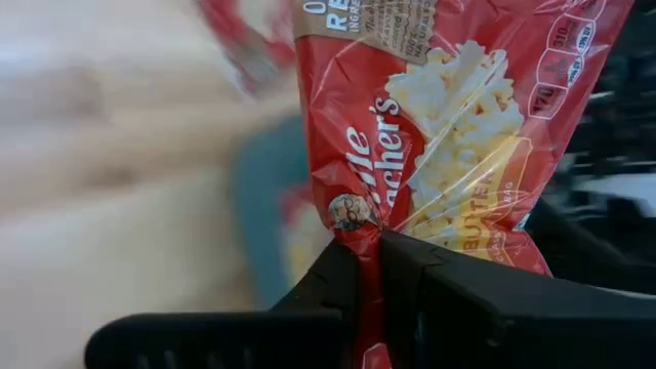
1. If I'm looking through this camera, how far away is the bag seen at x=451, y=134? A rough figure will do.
108 millimeters
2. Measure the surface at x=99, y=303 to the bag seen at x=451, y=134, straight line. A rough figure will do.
227 millimeters
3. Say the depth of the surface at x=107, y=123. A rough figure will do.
212 millimeters
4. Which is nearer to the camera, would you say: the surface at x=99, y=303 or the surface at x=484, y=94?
The surface at x=484, y=94
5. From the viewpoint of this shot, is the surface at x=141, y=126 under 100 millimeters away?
No
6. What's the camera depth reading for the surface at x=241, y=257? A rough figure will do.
290 millimeters
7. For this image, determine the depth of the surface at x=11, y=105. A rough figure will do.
177 millimeters
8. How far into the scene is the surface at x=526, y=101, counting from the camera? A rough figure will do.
113 millimeters
